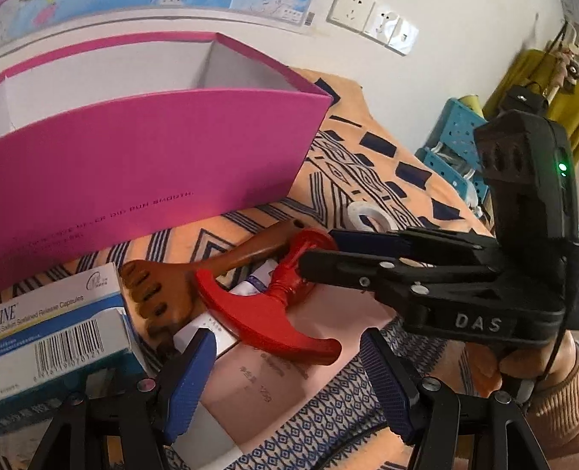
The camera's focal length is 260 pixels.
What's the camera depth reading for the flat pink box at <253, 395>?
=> about 9.9 cm
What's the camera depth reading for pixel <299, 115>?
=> about 16.8 cm
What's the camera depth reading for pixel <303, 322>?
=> about 14.1 cm
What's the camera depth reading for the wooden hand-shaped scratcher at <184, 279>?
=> about 14.5 cm
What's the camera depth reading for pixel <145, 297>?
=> about 13.4 cm
